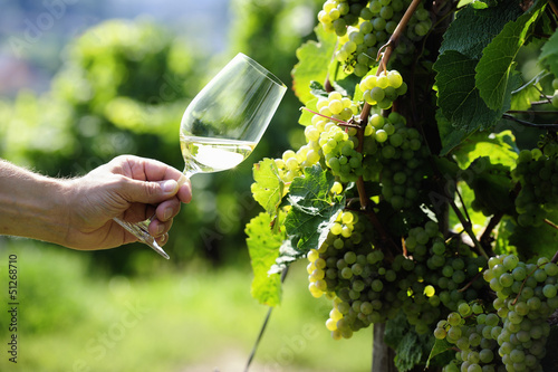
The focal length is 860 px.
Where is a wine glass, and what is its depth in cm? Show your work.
Location: (223, 125)
Edge pixels: (138, 239), (263, 69)
Span in the image = sqrt((263 - 138)^2 + (239 - 69)^2) = 211 px
Actual span ≈ 19.5 cm
Distance from the camera = focal length * actual span / span in the image = 860 * 19.5 / 211 = 79.5 cm
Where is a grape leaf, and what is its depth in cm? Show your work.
Location: (263, 259)
Edge pixels: (260, 213), (269, 305)
Span in the image = sqrt((269 - 260)^2 + (305 - 213)^2) = 92 px
Actual span ≈ 9.0 cm
Distance from the camera = focal length * actual span / span in the image = 860 * 9.0 / 92 = 84.1 cm
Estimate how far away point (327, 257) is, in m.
0.752
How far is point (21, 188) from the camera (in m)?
0.896
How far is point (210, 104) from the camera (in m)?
0.791
